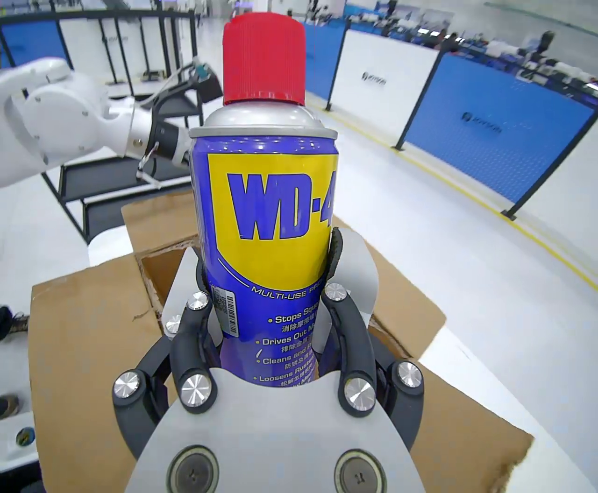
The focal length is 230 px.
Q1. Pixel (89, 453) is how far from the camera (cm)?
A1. Around 16.7 centimetres.

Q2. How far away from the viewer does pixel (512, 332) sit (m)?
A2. Around 1.201 metres.

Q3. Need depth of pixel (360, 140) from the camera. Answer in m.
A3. Around 2.787 metres.

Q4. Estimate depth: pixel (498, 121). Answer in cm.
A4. Around 186.6 centimetres.

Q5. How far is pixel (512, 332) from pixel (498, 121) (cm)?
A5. Around 191.1 centimetres.

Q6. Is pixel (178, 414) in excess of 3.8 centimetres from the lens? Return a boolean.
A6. True

